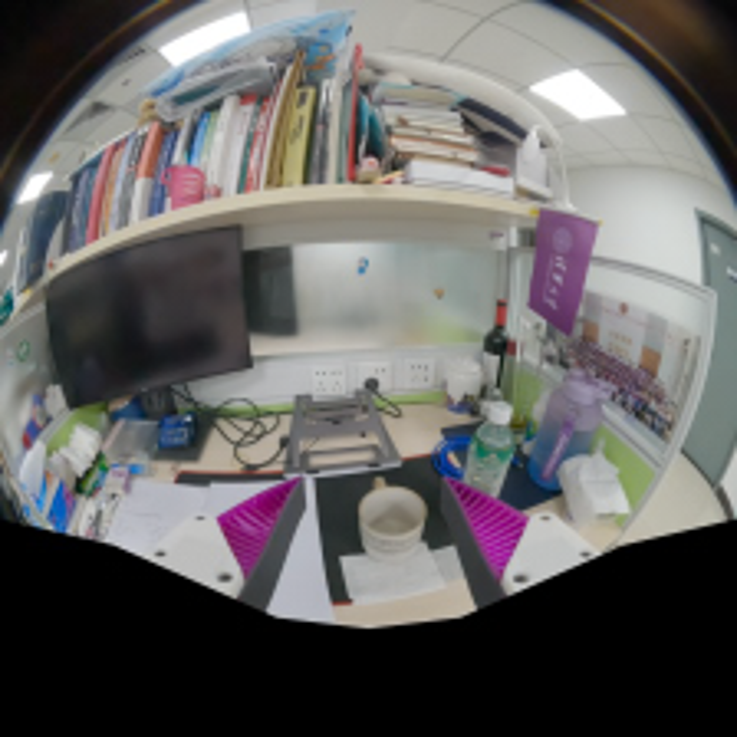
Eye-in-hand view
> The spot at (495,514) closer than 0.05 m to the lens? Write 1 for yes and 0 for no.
0
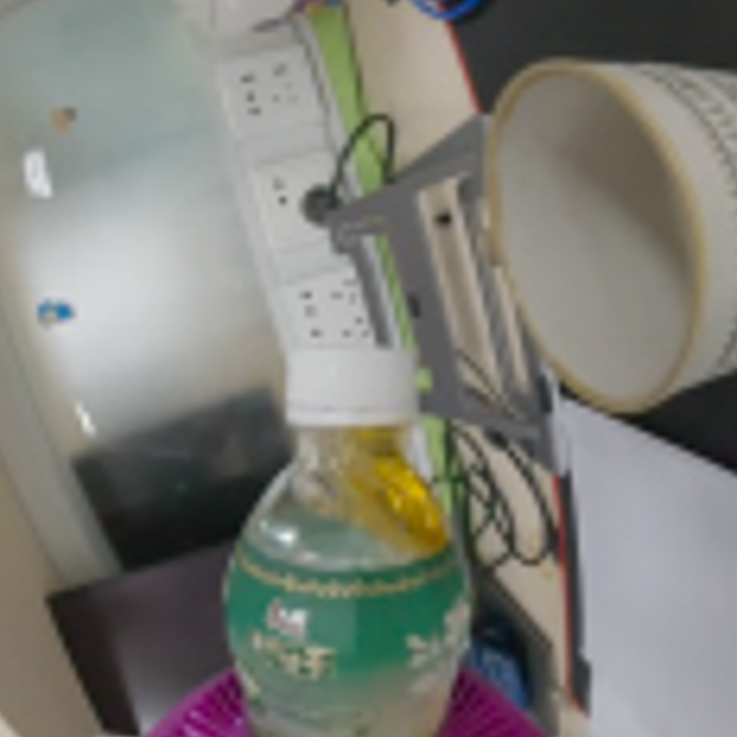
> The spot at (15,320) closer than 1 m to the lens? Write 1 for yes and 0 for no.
1
